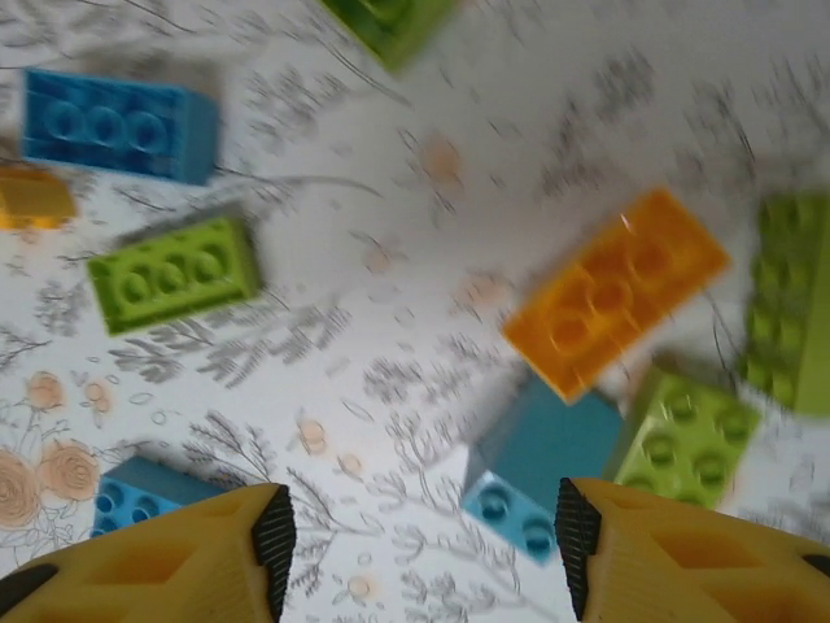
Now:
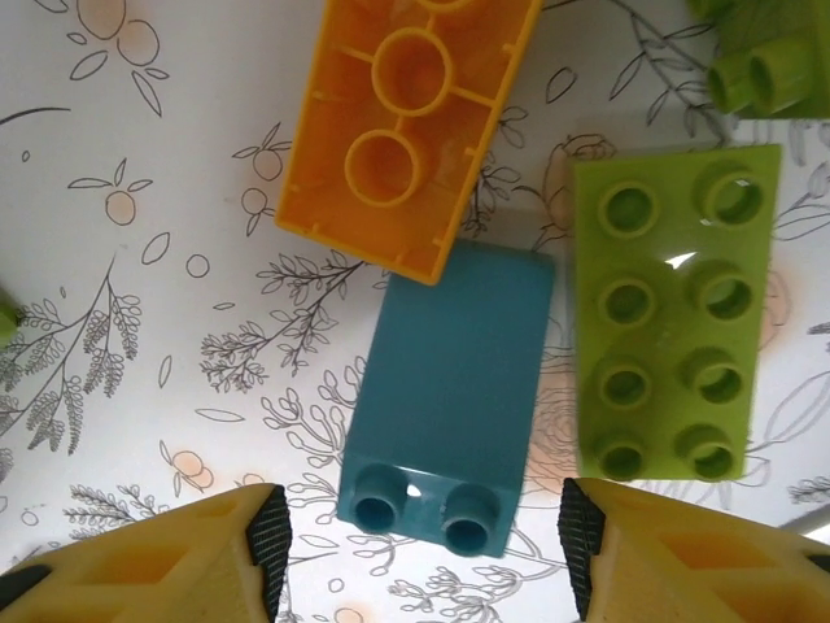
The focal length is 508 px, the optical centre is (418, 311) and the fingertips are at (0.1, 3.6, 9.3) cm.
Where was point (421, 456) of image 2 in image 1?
[531, 491]
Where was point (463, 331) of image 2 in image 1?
[567, 433]
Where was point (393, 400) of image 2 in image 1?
[523, 455]
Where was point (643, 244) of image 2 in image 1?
[682, 430]
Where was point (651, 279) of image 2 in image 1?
[679, 450]
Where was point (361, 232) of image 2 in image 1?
[543, 359]
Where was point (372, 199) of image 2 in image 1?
[558, 347]
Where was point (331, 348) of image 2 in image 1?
[459, 402]
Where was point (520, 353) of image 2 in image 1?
[597, 460]
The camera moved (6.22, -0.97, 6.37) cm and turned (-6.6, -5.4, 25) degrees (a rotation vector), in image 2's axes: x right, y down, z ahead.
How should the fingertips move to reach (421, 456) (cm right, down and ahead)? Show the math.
In image 1: (531, 491)
Lens distortion: small
Corrected for the turn = (531, 491) rotated by (6.6, 5.4, -25) degrees = (631, 360)
Disparity in x = 631 - 421 = 210 px
Pixels from centre = 631 - 418 = 213 px
Depth = (focal length * move right - pixels from centre * move ahead) / disparity = (508 * 6.22 - 213 * 6.37) / 210 = (3159.76 - 1356.81) / 210 = 1802.95 / 210 = 8.6 cm
Right of the camera = (x - centre x) * depth / focal length = (421 - 418) * 8.6 / 508 = 0.1 cm
Down from the camera = (y - centre y) * depth / focal length = (456 - 311) * 8.6 / 508 = 2.5 cm
Offset = (right, down, depth) - fingertips = (0.1, 2.5, 8.6) - (0.1, 3.6, 9.3) = (0.0, -1.1, -0.7) cm
Is that point where the fingertips would close? maybe
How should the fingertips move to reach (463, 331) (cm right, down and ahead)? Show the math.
In image 1: (567, 433)
Lens distortion: small
Corrected for the turn = (567, 433) rotated by (6.6, 5.4, -25) degrees = (643, 292)
Disparity in x = 643 - 463 = 180 px
Pixels from centre = 643 - 418 = 225 px
Depth = (focal length * move right - pixels from centre * move ahead) / disparity = (508 * 6.22 - 225 * 6.37) / 180 = (3159.76 - 1433.25) / 180 = 1726.51 / 180 = 9.6 cm
Right of the camera = (x - centre x) * depth / focal length = (463 - 418) * 9.6 / 508 = 0.9 cm
Down from the camera = (y - centre y) * depth / focal length = (331 - 311) * 9.6 / 508 = 0.4 cm
Offset = (right, down, depth) - fingertips = (0.9, 0.4, 9.6) - (0.1, 3.6, 9.3) = (0.8, -3.2, 0.3) cm
Is that point where the fingertips would close? no
